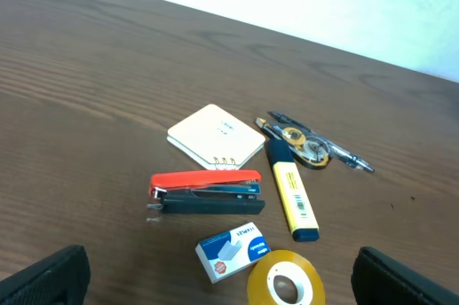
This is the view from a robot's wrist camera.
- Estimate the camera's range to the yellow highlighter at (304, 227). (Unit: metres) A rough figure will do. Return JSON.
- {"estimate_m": 0.25}
